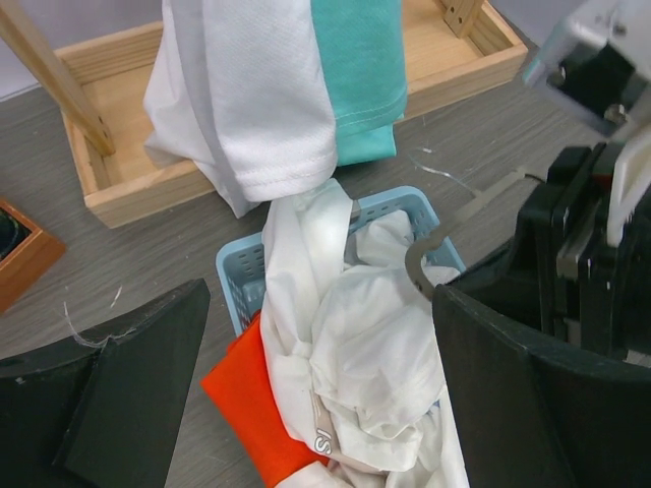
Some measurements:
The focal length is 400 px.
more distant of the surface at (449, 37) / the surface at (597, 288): the surface at (449, 37)
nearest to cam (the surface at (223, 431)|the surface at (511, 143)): the surface at (223, 431)
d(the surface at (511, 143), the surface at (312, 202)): 30.8 centimeters
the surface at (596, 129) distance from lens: 12.2 centimeters
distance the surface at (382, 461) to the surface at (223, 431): 17.2 centimeters
